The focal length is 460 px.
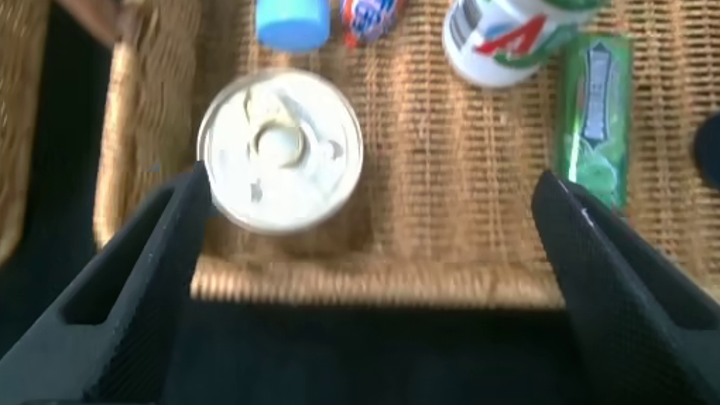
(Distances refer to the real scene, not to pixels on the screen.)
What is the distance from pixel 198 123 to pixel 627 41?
0.675 feet

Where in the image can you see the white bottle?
(531, 6)

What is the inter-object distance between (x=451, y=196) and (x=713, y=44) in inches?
6.37

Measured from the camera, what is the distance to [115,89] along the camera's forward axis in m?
0.157

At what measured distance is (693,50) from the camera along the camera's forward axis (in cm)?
24.4

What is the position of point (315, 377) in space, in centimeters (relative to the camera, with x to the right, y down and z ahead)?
(-2.1, 8.1, 21.2)

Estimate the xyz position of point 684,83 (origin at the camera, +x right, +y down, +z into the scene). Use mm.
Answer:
(165, -61, 241)

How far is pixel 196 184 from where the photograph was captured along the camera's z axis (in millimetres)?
120

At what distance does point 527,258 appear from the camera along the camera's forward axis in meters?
0.222

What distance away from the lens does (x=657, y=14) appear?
0.246 metres

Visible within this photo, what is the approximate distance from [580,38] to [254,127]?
0.520 feet

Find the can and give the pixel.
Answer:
[281, 153]

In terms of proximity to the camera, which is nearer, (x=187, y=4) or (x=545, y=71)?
(x=187, y=4)

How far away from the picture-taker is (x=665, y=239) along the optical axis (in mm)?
227

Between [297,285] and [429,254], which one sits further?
[429,254]

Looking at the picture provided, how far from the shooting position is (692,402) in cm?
7.1

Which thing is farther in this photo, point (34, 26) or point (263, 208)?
point (34, 26)

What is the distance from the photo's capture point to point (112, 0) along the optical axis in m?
0.155

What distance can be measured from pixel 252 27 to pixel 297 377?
0.571 feet
